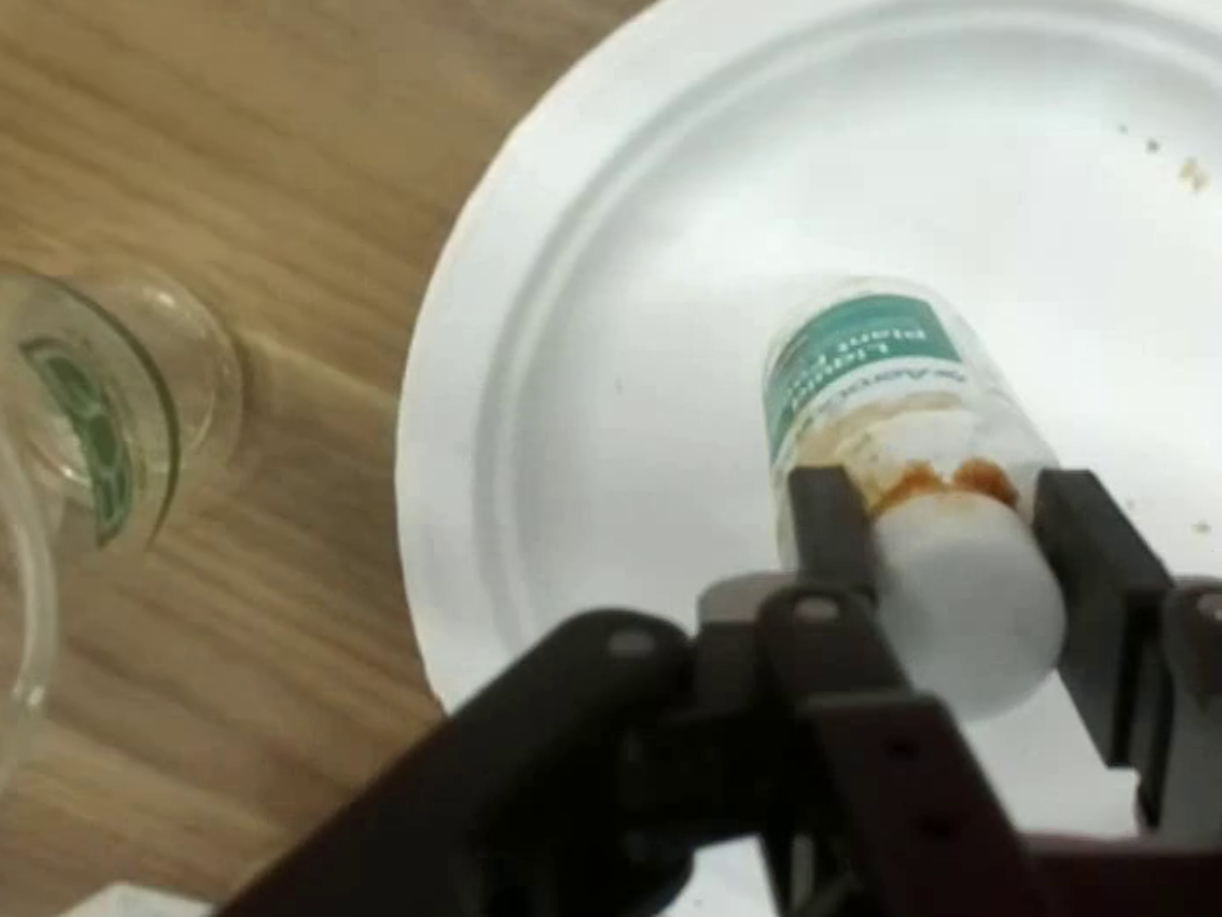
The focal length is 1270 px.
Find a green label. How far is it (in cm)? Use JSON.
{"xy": [82, 400], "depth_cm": 19.4}
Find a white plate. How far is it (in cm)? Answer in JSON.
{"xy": [1016, 99], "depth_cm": 24.0}
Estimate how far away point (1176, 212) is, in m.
0.242
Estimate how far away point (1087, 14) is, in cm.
23.1
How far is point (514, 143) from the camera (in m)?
0.234
